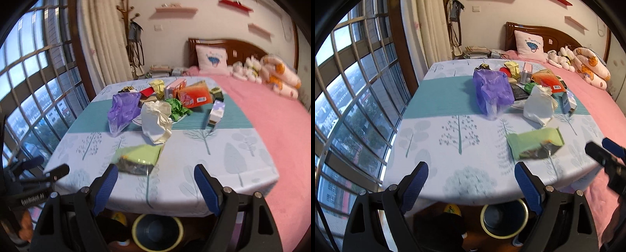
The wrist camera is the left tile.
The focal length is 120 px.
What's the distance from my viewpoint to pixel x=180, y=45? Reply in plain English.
118.3 cm, roughly.
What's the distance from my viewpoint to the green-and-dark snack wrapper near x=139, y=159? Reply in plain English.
20.0 cm, roughly.
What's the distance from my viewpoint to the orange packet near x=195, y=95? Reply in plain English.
35.4 cm, roughly.
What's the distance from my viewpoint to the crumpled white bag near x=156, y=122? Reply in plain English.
24.5 cm, roughly.
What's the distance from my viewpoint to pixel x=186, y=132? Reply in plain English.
29.9 cm, roughly.
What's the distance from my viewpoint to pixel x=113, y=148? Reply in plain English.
28.9 cm, roughly.
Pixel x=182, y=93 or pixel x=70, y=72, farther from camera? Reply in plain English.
Pixel x=70, y=72 lies farther out.
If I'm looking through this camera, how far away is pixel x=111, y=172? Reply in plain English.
It's about 10.6 cm away.
